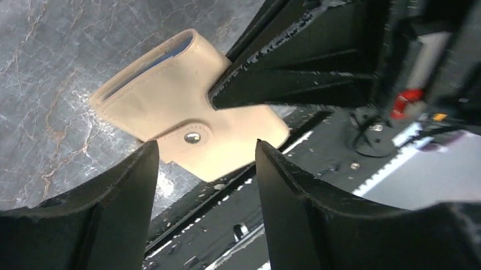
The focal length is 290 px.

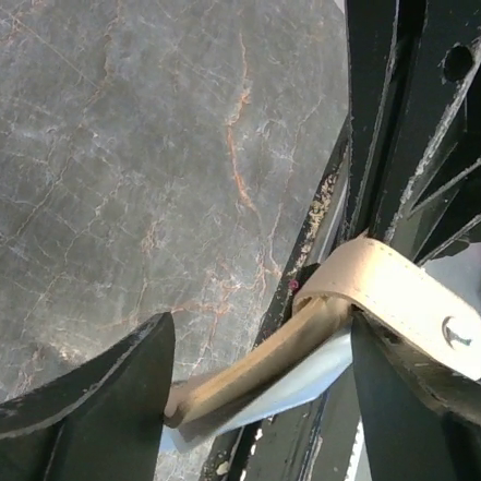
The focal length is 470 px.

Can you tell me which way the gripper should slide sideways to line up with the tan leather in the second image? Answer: right
